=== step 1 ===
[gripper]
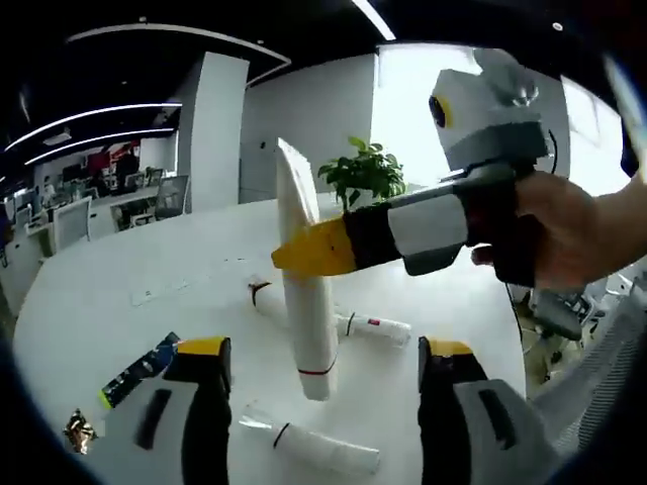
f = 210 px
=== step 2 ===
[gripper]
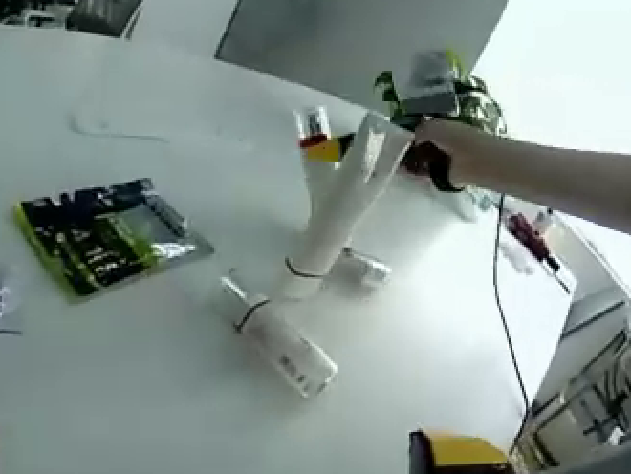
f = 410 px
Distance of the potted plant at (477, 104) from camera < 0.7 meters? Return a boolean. False
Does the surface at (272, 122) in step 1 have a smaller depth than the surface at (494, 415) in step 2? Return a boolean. False
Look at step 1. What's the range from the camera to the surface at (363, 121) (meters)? 2.24 meters.
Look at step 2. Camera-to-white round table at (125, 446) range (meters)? 0.19 meters.
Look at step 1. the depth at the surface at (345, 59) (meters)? 2.07 meters.
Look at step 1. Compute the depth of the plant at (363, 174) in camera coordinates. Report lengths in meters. 0.83 meters.
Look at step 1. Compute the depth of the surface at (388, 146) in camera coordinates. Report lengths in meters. 2.22 meters.
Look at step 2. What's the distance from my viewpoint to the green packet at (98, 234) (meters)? 0.31 meters.
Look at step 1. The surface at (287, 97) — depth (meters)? 2.69 meters.
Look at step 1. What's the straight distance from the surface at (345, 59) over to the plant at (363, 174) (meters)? 2.52 meters.
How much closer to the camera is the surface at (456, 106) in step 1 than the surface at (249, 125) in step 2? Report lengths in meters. 0.65 meters.
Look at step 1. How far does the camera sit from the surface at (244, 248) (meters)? 0.52 meters.
